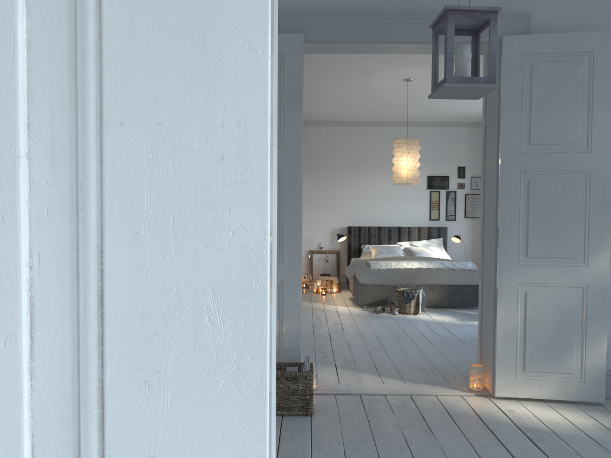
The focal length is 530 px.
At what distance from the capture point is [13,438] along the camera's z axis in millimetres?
394

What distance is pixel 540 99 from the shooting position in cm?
334

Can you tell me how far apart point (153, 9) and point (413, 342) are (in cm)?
496

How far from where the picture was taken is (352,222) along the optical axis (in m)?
9.07

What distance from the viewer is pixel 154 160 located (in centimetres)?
39

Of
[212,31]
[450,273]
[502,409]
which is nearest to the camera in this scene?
[212,31]

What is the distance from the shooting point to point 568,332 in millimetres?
3369

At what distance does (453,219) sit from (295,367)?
6286 mm

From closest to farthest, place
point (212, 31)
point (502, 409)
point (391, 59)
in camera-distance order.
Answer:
1. point (212, 31)
2. point (502, 409)
3. point (391, 59)

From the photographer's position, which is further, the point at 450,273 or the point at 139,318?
the point at 450,273

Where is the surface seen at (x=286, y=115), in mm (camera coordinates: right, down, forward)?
(-120, -787, 3376)

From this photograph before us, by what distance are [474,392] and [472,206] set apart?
234 inches

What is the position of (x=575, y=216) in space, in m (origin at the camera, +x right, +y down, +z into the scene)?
(1.70, -0.14, 3.34)

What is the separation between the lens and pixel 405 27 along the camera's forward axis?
134 inches

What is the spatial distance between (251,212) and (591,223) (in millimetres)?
3464

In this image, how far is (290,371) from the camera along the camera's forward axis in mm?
3141

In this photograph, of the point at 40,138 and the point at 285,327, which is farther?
the point at 285,327

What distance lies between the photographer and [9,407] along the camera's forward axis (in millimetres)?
394

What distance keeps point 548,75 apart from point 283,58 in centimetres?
167

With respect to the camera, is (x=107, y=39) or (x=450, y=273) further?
(x=450, y=273)

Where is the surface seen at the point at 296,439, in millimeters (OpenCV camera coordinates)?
(-49, 1068, 2807)

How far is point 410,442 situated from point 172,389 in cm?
266

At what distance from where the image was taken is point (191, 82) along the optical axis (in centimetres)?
38
